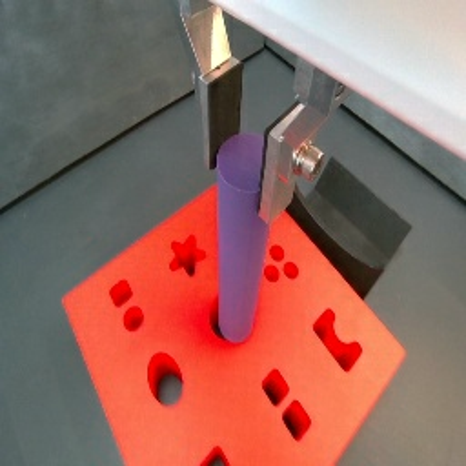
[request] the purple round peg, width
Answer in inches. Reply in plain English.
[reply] For the purple round peg, the width is 1.0in.
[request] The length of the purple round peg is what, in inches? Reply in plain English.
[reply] Along its longest axis, the purple round peg measures 5.6in.
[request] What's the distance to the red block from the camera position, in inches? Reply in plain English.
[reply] The red block appears at a camera distance of 9.9in.
